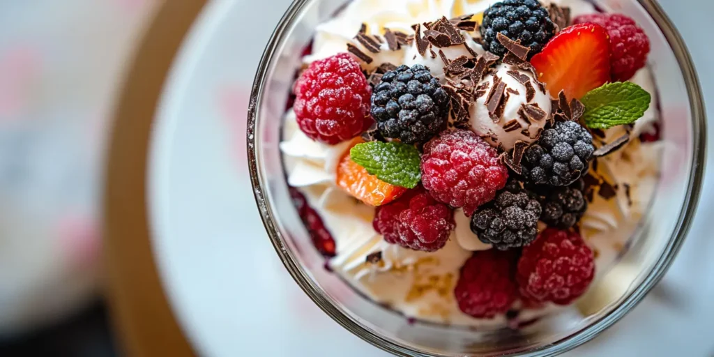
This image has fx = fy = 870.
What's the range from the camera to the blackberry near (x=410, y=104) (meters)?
About 0.215 m.
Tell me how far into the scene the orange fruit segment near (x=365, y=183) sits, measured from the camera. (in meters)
About 0.231 m.
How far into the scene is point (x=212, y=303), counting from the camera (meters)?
About 0.288 m.
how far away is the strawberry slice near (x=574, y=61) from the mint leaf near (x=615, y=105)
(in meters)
About 0.016 m.
